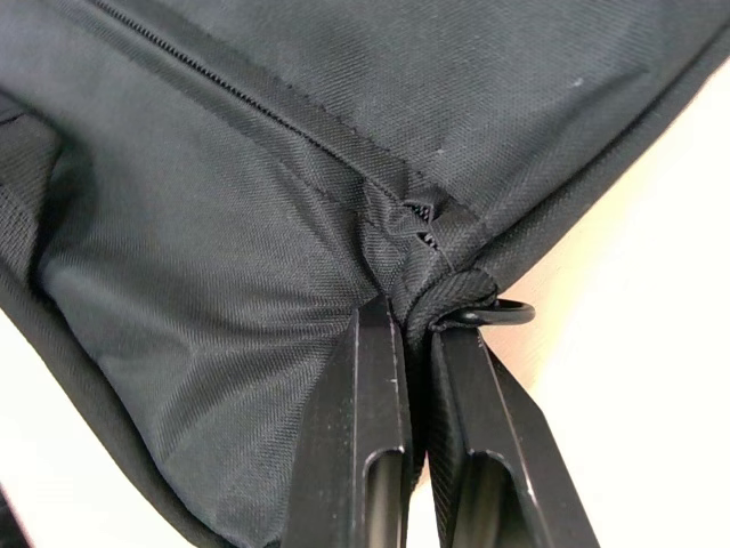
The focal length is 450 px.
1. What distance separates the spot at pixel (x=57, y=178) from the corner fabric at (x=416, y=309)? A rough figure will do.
approximately 5 inches
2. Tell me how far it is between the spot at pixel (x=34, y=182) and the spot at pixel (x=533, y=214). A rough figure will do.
approximately 6 inches
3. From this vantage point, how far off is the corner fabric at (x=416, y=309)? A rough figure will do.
approximately 3 inches
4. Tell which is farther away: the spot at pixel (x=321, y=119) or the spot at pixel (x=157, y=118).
the spot at pixel (x=157, y=118)
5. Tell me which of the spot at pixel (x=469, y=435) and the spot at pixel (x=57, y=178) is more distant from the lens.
the spot at pixel (x=57, y=178)
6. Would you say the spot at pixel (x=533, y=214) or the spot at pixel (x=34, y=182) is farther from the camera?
the spot at pixel (x=34, y=182)
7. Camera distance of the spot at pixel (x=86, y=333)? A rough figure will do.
approximately 5 inches
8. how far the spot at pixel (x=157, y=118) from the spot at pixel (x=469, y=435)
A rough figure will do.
approximately 5 inches
